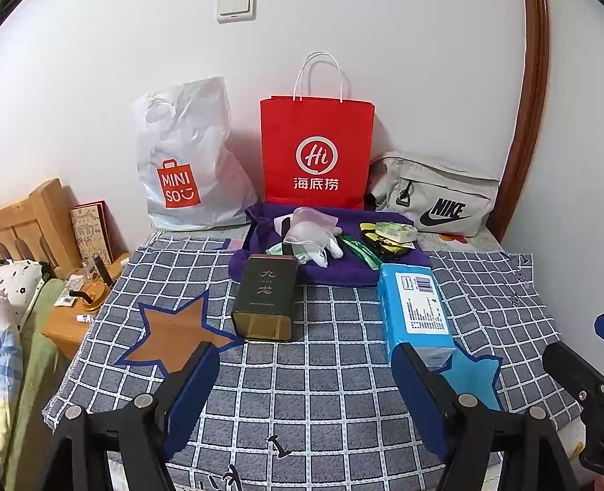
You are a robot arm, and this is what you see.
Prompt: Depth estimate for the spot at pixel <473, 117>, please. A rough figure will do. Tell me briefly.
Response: The distance from the camera to the spot at pixel <473, 117> is 23 in.

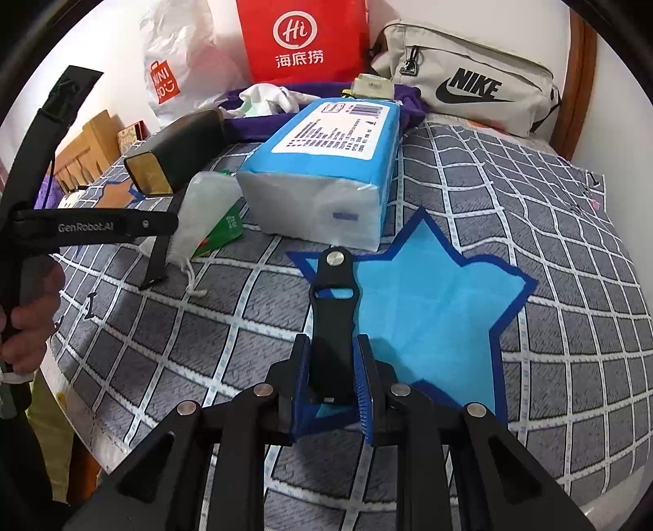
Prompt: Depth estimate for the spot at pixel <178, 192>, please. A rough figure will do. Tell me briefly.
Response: The distance from the camera to the spot at pixel <178, 192> is 9 in.

